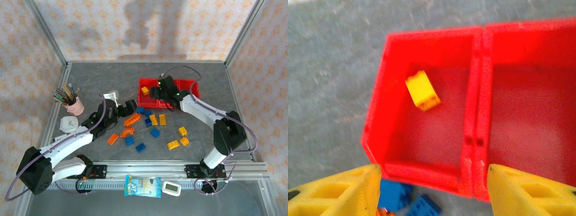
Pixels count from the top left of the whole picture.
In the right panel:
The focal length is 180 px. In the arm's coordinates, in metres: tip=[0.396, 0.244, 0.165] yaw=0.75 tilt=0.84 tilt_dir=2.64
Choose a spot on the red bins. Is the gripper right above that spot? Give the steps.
Red bins: pixel (423, 173)
Going straight down, the gripper lands at: (462, 170)
Error right in the picture ≈ -0.049 m
Error up in the picture ≈ -0.004 m
Picture right, in the arm's axes = (cos(yaw), sin(yaw)) = (cos(0.75), sin(0.75)) = (0.732, 0.682)
Picture up, in the arm's axes = (-sin(yaw), cos(yaw)) = (-0.682, 0.732)
Move = error right × picture right + error up × picture up = -0.049 × (0.732, 0.682) + (-0.004) × (-0.682, 0.732) = (-0.033, -0.036) m
Target = tip + move = (0.396, 0.244) + (-0.033, -0.036) = (0.363, 0.208) m
Length of the move = √((-0.033)² + (-0.036)²) = 0.049 m
Lined up (within 0.02 m)? 0.049 ≥ 0.02, so no
